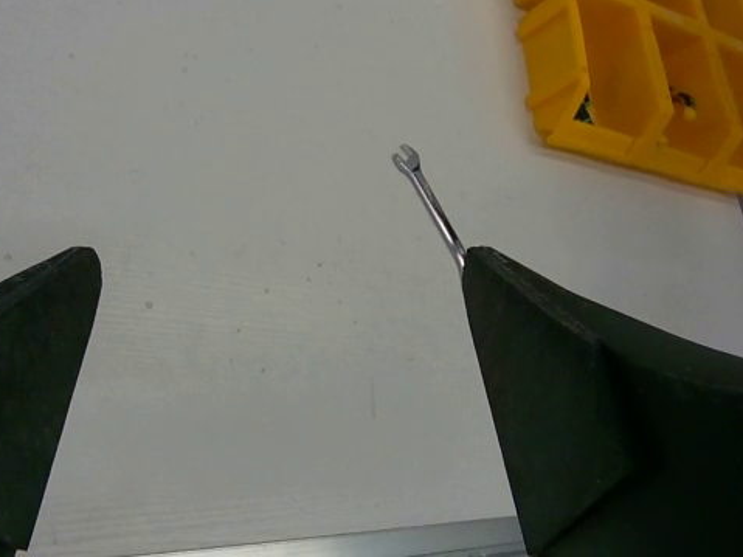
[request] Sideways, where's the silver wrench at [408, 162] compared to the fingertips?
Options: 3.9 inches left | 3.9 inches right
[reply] 3.9 inches right
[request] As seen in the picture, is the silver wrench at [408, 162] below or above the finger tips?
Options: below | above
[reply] above
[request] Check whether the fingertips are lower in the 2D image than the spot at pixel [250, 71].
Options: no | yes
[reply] yes
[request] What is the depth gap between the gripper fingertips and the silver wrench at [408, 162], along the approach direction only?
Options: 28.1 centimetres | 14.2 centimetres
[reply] 28.1 centimetres
